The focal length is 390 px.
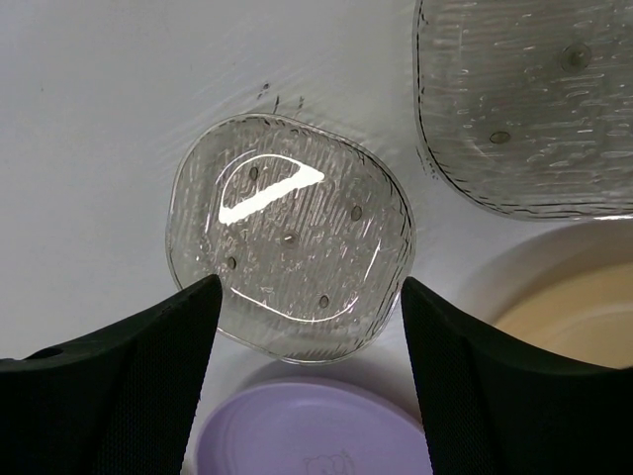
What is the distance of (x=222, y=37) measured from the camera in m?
0.212

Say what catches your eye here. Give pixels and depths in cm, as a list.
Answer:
- round lilac plate (297, 435): 27.9 cm
- table (99, 99): 24.3 cm
- round orange plate (564, 307): 20.0 cm

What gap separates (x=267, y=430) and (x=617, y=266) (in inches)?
9.72

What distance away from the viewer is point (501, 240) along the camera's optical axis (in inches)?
8.20

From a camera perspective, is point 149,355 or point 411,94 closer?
point 149,355

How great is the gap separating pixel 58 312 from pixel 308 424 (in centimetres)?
21.9

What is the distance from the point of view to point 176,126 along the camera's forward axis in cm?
23.5

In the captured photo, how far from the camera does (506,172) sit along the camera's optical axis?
0.648ft

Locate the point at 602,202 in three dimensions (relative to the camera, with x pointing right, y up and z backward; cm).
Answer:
(13.8, 1.6, -19.1)

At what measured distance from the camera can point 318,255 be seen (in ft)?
0.780

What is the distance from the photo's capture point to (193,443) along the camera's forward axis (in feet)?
1.045

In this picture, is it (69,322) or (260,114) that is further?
(69,322)

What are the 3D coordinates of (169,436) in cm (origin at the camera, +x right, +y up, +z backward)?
(-4.1, -5.3, -10.1)

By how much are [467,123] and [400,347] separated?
0.138 meters

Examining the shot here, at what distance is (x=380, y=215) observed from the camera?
22.1 centimetres

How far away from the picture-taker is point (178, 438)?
0.106 meters

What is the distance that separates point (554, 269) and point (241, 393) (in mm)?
206

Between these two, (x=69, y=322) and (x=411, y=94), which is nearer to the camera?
(x=411, y=94)
